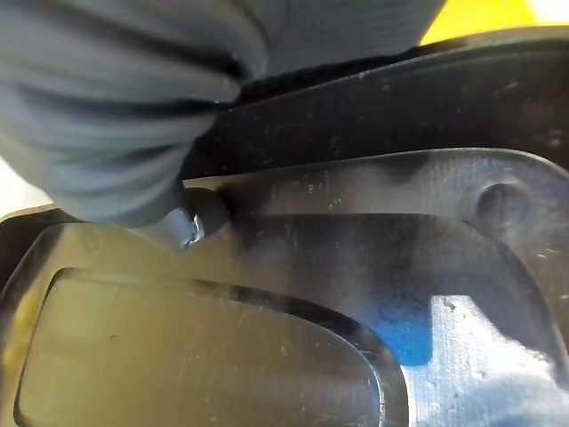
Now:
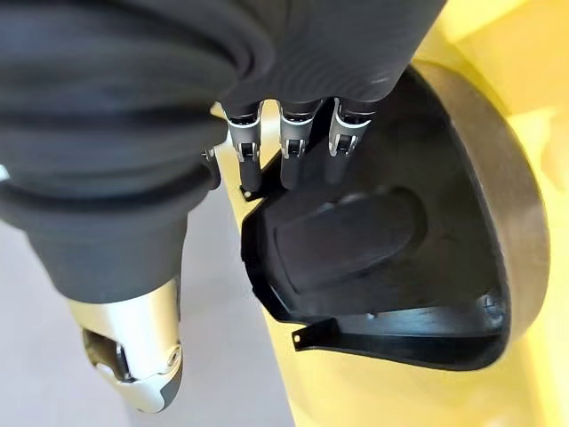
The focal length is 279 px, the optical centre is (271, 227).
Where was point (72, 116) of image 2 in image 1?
moved
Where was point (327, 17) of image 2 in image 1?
moved
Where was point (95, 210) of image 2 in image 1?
moved
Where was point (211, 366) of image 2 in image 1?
out of view
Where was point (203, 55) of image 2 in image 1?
on the gripper
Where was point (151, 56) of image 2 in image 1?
on the gripper
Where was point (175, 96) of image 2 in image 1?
on the gripper
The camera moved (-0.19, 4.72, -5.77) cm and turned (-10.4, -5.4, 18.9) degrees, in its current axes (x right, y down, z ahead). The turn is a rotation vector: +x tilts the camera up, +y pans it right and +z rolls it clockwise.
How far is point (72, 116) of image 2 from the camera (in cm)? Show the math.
Same point in image 1: it moved, so can't triangulate
Depth ~ 4.6 cm
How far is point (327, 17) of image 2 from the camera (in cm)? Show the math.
Same point in image 1: it moved, so can't triangulate
Depth ~ 5.9 cm
